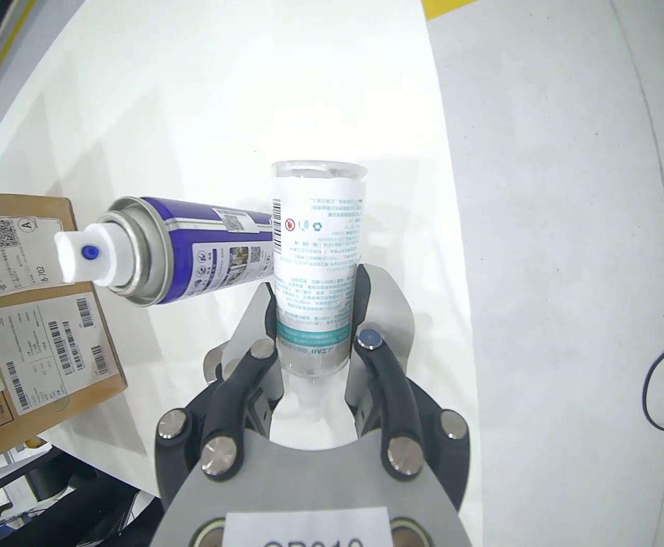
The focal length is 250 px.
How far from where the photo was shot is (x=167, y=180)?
20.6 cm

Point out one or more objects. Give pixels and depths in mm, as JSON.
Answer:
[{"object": "upright blue spray can", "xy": [206, 247], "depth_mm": 107}]

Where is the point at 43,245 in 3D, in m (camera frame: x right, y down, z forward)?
(-0.280, -0.026, 0.237)

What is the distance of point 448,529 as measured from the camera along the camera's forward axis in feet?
0.150

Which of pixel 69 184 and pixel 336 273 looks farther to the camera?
pixel 69 184

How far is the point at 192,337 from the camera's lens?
22.8cm

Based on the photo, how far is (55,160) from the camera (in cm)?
27.6

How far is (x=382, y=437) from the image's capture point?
61 millimetres

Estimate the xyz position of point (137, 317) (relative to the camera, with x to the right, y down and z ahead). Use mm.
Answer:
(-190, 48, 257)

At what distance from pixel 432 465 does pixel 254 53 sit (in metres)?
0.228

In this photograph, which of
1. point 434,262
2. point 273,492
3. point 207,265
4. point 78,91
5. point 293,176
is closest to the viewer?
point 273,492

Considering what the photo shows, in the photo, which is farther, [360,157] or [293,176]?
[360,157]

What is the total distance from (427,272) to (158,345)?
0.260 meters

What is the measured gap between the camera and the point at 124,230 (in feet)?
0.281

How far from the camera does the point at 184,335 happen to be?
231 millimetres

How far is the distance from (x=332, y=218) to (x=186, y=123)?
17.7 centimetres

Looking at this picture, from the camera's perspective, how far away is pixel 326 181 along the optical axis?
8.3 cm

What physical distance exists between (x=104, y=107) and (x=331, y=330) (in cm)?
30.4
